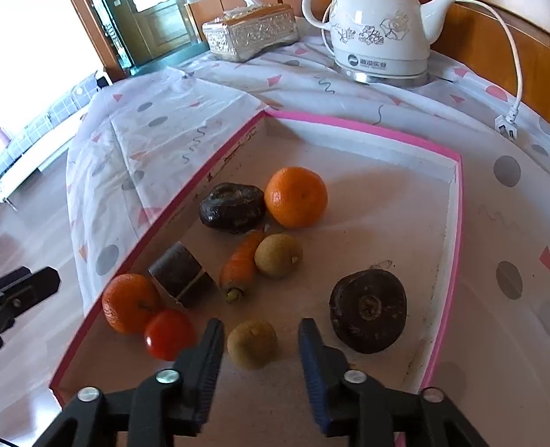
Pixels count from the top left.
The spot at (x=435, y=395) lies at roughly 6.0 centimeters from the camera.
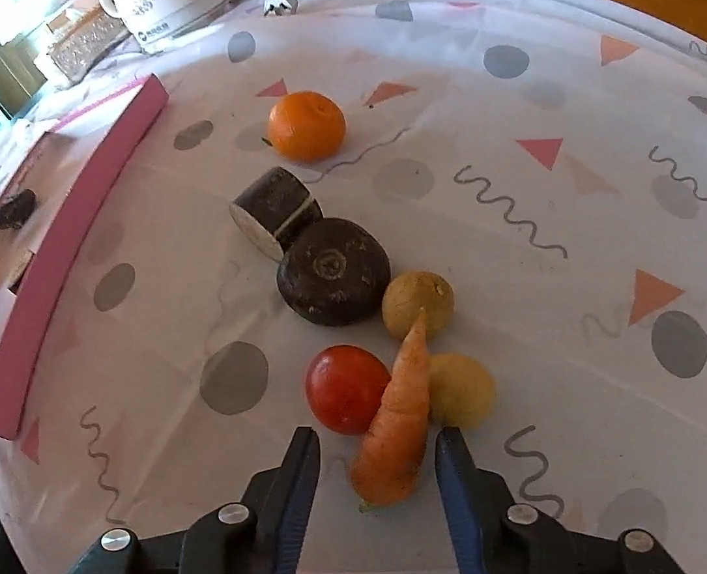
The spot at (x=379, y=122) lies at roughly 22.0 centimeters from the camera.
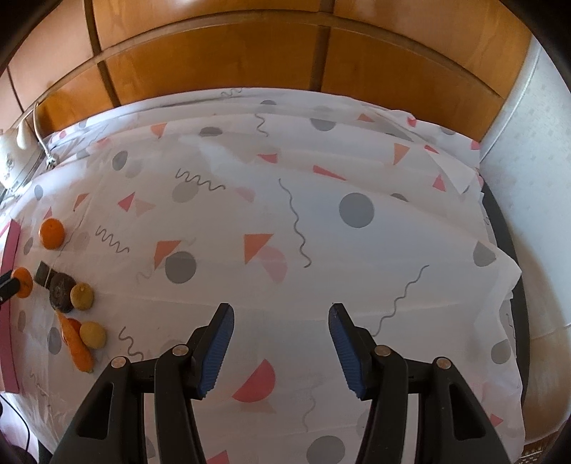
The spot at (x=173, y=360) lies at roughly 6.6 centimeters from the camera.
